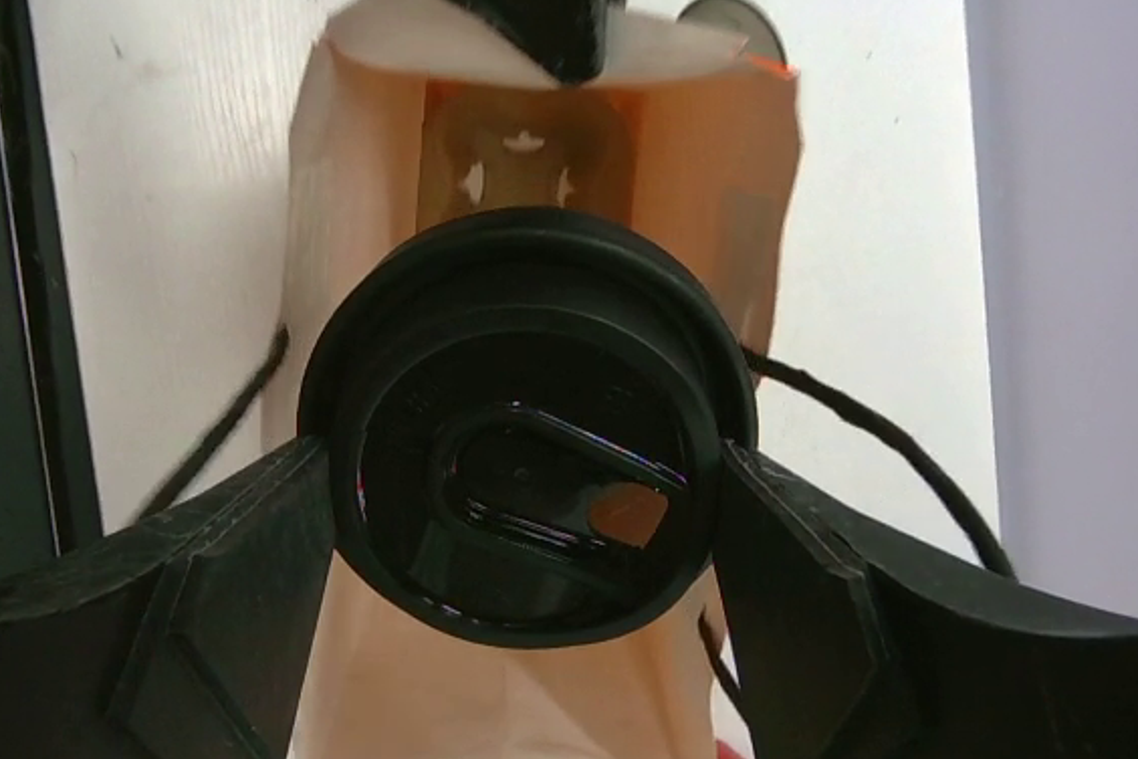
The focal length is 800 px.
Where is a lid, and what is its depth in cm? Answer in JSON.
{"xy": [527, 451], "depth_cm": 14.2}
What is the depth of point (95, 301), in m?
0.396
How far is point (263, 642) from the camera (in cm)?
9.5
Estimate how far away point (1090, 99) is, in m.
0.626
